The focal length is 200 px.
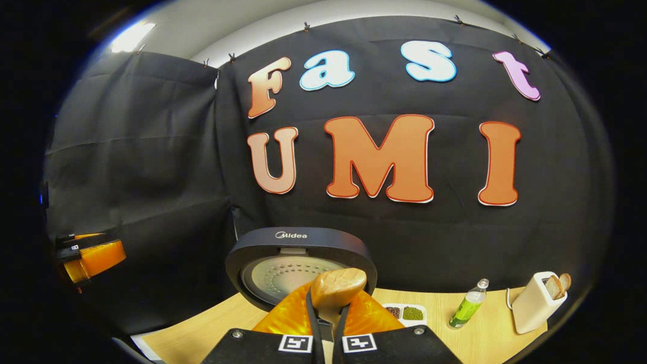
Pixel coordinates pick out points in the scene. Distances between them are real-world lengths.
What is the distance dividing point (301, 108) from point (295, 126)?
94 mm

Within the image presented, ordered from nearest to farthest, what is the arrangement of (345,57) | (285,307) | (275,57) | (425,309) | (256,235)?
(285,307) → (256,235) → (425,309) → (345,57) → (275,57)

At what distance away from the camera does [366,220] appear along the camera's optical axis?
673 mm

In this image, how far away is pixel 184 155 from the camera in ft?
2.634

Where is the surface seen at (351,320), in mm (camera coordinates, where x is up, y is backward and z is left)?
(-84, -78, -15)

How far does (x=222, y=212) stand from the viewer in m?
0.987

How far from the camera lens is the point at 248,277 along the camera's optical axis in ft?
0.848

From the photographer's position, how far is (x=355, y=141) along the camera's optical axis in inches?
25.86

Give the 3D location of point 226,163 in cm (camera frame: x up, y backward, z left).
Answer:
(12.9, -100.0, 55.1)

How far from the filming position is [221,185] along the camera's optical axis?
101.3 centimetres

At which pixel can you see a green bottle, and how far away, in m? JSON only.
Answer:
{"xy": [468, 304], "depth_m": 0.289}

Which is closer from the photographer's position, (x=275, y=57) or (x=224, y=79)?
(x=275, y=57)

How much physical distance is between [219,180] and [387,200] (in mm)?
904

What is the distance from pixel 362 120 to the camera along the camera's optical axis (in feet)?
2.111

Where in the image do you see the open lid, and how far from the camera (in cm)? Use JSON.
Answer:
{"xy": [300, 264], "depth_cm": 24.8}

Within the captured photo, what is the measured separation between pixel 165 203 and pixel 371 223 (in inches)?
35.93

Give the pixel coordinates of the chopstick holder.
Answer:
(535, 303)

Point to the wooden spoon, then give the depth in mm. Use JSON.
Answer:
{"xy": [338, 286], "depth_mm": 97}

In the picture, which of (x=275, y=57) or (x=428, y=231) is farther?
(x=275, y=57)

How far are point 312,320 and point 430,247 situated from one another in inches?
25.77

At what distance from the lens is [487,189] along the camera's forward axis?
47.4 centimetres
